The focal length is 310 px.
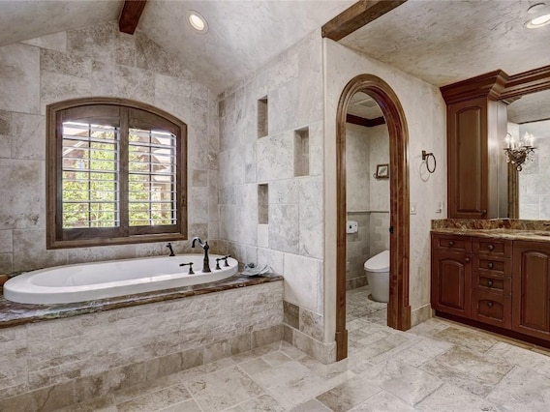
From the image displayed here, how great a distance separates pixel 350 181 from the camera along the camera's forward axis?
176 inches

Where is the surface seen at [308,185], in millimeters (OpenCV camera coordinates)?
(256, -162, 2416)

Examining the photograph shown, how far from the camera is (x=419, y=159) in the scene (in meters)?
3.14

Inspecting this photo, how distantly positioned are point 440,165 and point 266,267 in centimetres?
217

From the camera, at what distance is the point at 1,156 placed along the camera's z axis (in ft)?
8.25

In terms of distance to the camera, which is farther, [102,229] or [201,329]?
[102,229]

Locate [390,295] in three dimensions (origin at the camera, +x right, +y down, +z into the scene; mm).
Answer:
(1106, 860, 3014)

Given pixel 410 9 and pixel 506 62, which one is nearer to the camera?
pixel 410 9

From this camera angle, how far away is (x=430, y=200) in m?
3.28

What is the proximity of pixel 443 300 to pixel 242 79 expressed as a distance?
305 centimetres

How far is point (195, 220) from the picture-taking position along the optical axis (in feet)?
11.7

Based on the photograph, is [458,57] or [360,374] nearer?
[360,374]

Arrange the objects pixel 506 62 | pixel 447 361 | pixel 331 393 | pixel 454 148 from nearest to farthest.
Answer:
pixel 331 393
pixel 447 361
pixel 506 62
pixel 454 148

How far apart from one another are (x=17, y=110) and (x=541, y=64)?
183 inches

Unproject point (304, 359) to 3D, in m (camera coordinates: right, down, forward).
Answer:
(0.22, 1.16, 2.35)

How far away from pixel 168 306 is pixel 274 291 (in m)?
0.90

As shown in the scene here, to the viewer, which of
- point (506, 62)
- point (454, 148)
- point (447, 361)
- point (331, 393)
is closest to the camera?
point (331, 393)

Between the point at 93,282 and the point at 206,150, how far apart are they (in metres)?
1.82

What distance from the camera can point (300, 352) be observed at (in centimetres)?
245

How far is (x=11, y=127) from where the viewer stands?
101 inches

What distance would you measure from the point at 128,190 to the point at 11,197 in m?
0.94

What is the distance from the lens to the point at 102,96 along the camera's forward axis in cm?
297

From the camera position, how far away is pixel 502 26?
2260 millimetres
